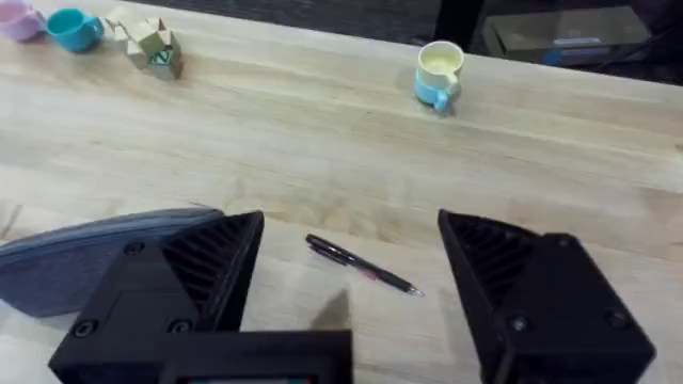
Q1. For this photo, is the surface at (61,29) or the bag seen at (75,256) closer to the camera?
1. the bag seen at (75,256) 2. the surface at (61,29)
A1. 1

